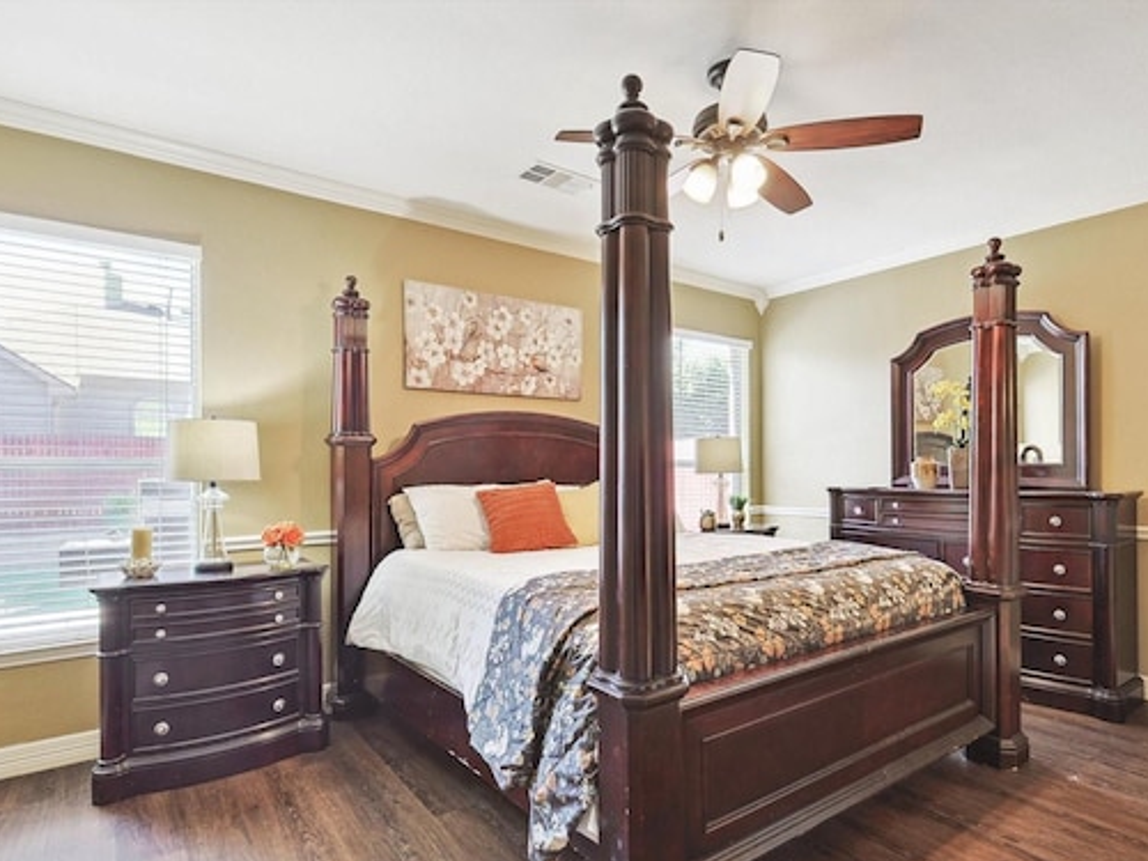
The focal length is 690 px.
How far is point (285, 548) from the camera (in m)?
3.047
